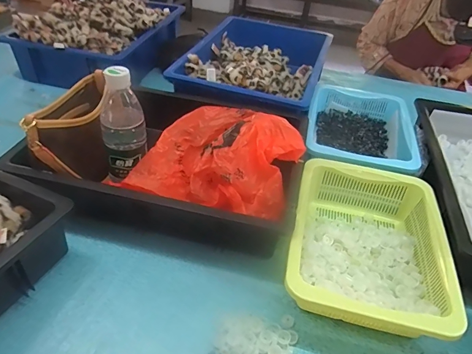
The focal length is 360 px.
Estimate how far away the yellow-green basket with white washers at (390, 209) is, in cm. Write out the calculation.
Edges: (284, 275), (457, 274)
Real size ≈ 25.5 cm
Size in pixels = sqrt((457 - 284)^2 + (275 - 274)^2) = 173 px
Depth = focal length * real size / size in pixels = 360 * 25.5 / 173 = 53.1 cm
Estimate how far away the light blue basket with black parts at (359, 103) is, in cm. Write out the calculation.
Edges: (307, 118), (416, 137)
Real size ≈ 23.5 cm
Size in pixels = sqrt((416 - 307)^2 + (137 - 118)^2) = 111 px
Depth = focal length * real size / size in pixels = 360 * 23.5 / 111 = 76.2 cm
